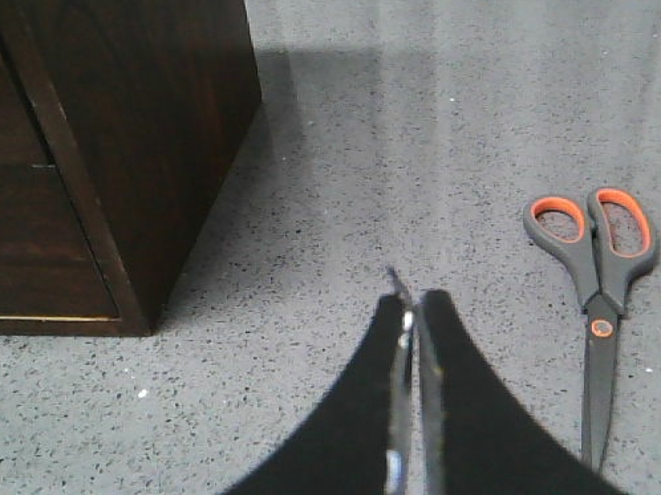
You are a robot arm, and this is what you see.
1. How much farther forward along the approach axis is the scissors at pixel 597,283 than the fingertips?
The scissors at pixel 597,283 is 8.3in ahead.
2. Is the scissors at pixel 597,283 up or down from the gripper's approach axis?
For pointing at the scissors at pixel 597,283, the required vertical shift in the gripper's own frame is down.
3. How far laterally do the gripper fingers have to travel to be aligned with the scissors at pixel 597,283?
For the scissors at pixel 597,283: 4.1in to the right.
